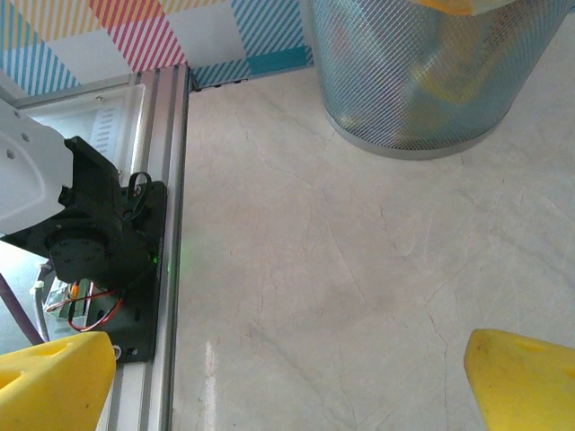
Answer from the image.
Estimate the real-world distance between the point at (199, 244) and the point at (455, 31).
Straight line: 290 mm.
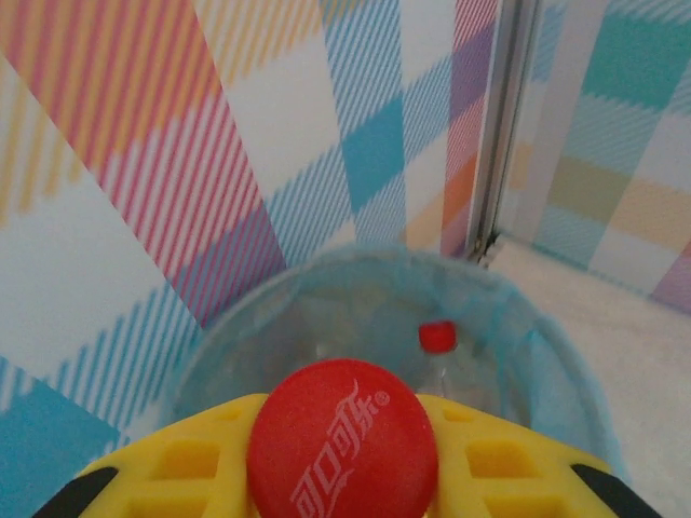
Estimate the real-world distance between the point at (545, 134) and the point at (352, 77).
Straight line: 348 mm.
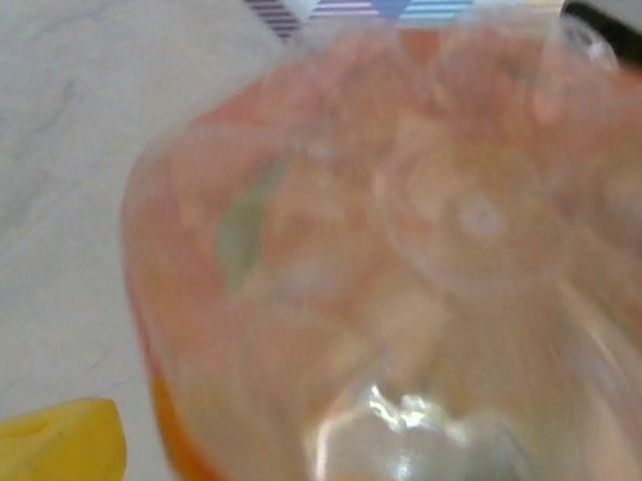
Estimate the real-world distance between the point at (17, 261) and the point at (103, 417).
Straight line: 370 mm.
